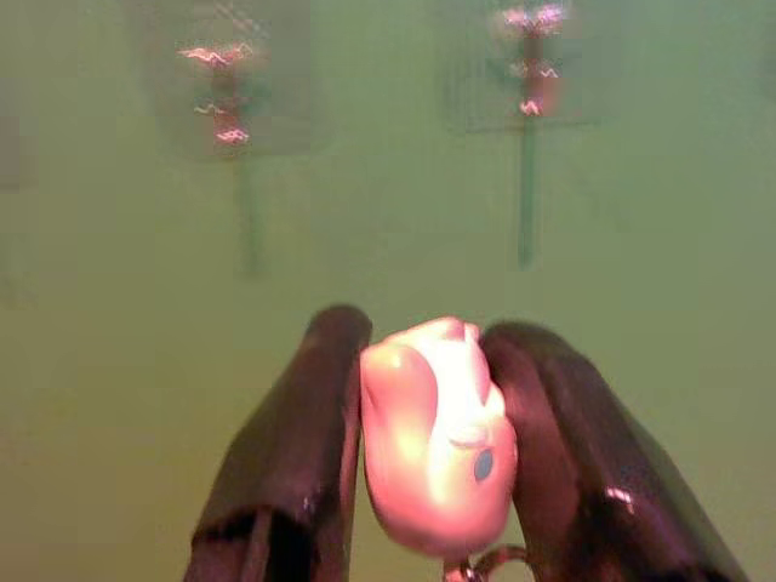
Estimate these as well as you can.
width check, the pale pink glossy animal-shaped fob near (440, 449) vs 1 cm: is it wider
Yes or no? Yes.
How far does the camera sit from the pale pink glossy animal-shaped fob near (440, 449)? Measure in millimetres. It's 71 mm away.
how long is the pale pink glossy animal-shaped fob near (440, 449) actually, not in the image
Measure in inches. 1.5 in, roughly.
